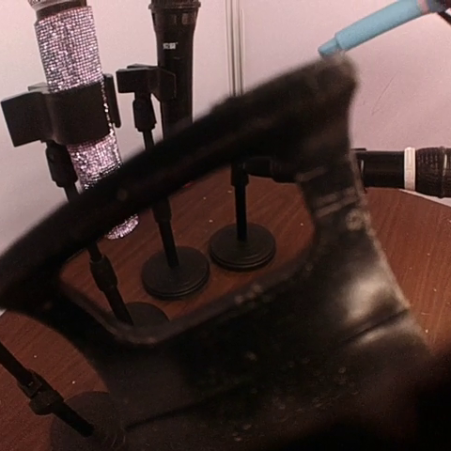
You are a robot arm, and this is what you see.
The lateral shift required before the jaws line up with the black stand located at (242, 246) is 13 millimeters to the left.
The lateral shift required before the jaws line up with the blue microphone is 188 millimeters to the right.
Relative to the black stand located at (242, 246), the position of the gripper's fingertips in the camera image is lower.
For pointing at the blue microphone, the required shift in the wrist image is up.
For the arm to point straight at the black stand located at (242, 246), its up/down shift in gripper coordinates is 142 millimeters down.
